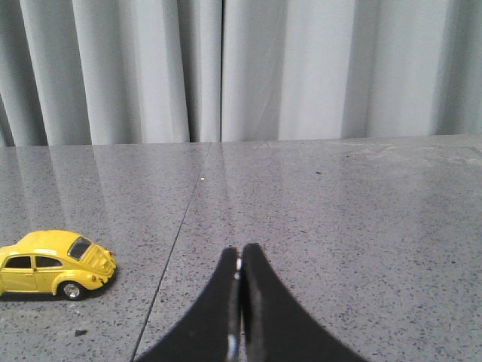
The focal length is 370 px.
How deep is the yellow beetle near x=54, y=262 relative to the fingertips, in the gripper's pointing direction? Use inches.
5.3 inches
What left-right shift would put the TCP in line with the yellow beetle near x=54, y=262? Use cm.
left: 13.9 centimeters
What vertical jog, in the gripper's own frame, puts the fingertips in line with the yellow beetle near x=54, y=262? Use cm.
down: 8.6 centimeters
